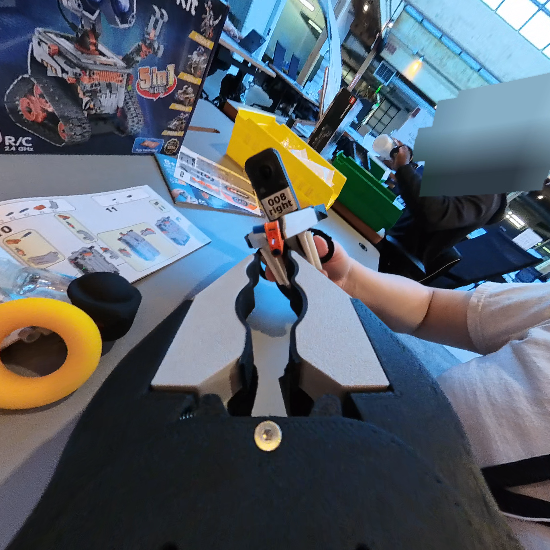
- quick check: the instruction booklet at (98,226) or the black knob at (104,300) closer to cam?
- The black knob, by the look of it.
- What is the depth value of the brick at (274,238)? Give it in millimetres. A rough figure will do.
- Looks like 144 millimeters.
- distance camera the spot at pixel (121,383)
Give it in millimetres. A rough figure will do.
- It's roughly 65 millimeters from the lens.
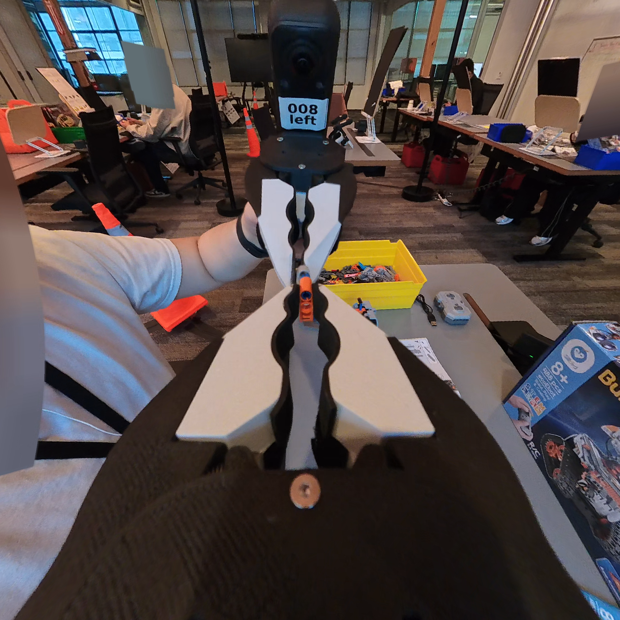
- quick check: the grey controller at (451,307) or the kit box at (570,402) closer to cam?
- The kit box, by the look of it.
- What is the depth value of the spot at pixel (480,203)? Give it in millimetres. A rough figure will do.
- Looks like 3029 millimeters.
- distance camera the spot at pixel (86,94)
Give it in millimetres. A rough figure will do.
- It's roughly 3037 millimeters from the lens.
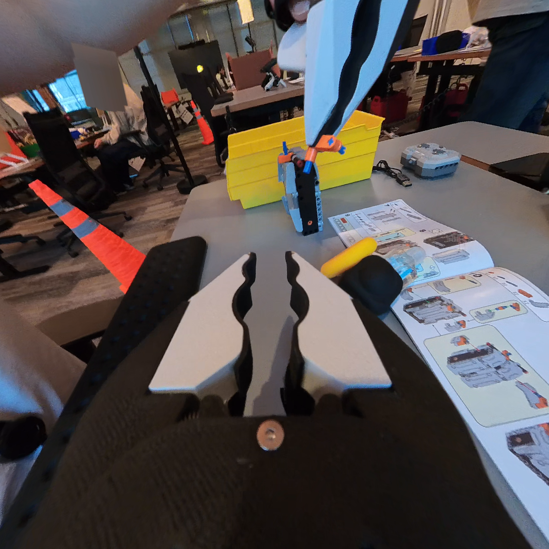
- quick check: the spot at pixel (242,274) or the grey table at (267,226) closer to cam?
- The spot at pixel (242,274), by the look of it.
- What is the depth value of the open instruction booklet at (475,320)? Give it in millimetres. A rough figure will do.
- Looks like 201 millimeters.
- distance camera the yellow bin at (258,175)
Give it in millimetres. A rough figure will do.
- It's roughly 422 millimeters from the lens.
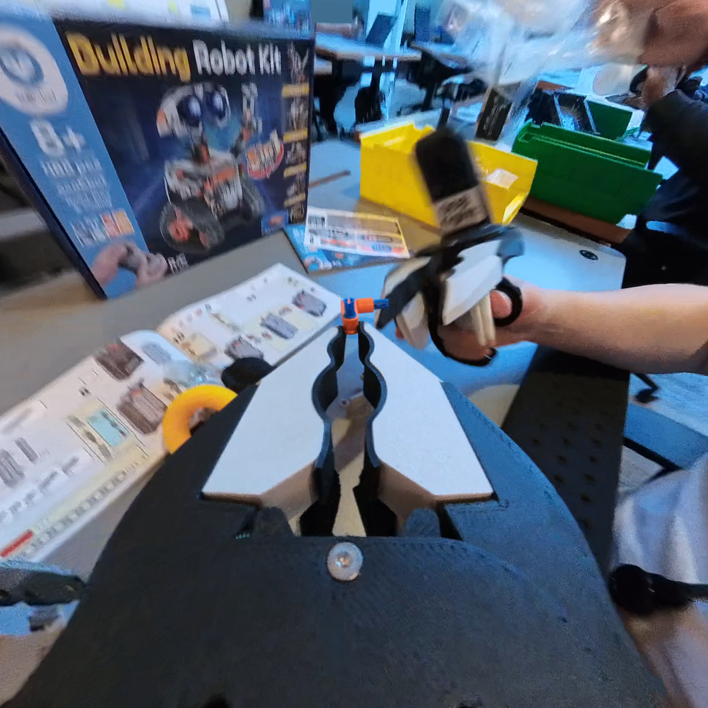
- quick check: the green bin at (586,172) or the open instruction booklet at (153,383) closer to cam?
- The open instruction booklet, by the look of it.
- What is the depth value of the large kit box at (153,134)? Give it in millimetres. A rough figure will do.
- Looks like 279 millimeters.
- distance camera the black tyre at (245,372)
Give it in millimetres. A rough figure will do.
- It's roughly 241 millimeters from the lens.
